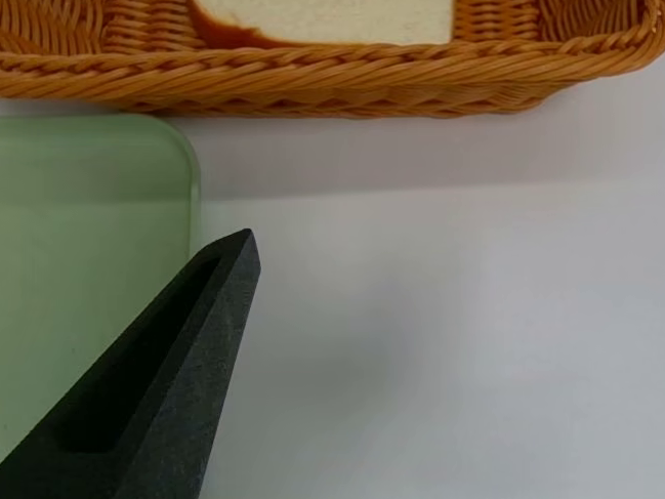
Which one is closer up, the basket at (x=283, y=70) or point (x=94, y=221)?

The basket at (x=283, y=70).

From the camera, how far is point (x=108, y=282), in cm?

Approximately 33cm.

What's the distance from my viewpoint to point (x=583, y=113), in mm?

Approximately 342mm.

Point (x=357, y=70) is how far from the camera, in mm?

Approximately 257mm.

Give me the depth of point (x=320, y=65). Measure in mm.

Approximately 258mm.

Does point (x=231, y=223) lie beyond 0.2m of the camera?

Yep.

